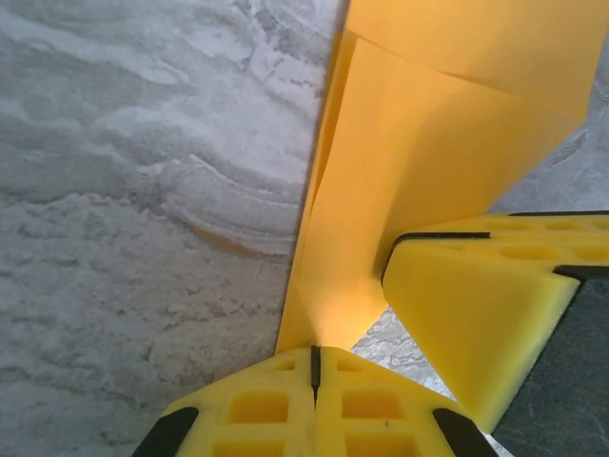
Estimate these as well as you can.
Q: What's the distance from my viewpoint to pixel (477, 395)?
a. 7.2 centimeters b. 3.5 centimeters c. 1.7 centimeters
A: a
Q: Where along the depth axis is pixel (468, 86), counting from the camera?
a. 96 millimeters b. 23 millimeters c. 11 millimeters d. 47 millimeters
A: a
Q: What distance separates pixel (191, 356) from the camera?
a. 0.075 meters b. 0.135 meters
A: a
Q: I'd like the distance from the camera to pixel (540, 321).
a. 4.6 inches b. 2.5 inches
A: b
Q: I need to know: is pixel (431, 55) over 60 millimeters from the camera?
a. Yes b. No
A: a
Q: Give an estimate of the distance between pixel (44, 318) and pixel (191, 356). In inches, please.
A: 1.1 inches
